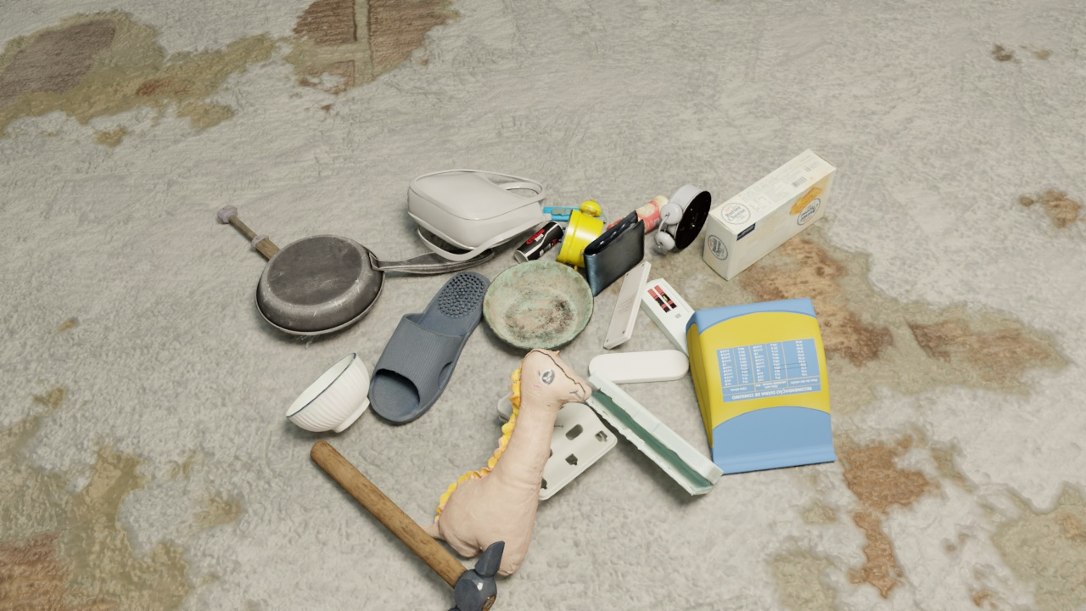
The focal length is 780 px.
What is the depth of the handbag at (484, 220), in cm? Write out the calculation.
Opposite edges: (408, 214), (544, 214)
Physical size ≈ 20.8 cm
Apparent size = 544 - 408 = 136 px
Depth = focal length * physical size / apparent size = 780 * 20.8 / 136 = 119.3 cm
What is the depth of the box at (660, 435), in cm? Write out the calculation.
Opposite edges: (588, 380), (713, 487)
Physical size ≈ 20.5 cm
Apparent size = sqrt((713 - 588)^2 + (487 - 380)^2) = 165 px
Depth = focal length * physical size / apparent size = 780 * 20.5 / 165 = 96.9 cm
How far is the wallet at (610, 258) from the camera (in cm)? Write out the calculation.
Opposite edges: (585, 275), (644, 229)
Physical size ≈ 10.9 cm
Apparent size = sqrt((644 - 585)^2 + (275 - 229)^2) = 75 px
Depth = focal length * physical size / apparent size = 780 * 10.9 / 75 = 113.4 cm
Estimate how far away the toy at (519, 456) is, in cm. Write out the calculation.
Opposite edges: (572, 369), (463, 557)
Physical size ≈ 25.4 cm
Apparent size = sqrt((572 - 463)^2 + (557 - 369)^2) = 217 px
Depth = focal length * physical size / apparent size = 780 * 25.4 / 217 = 91.3 cm
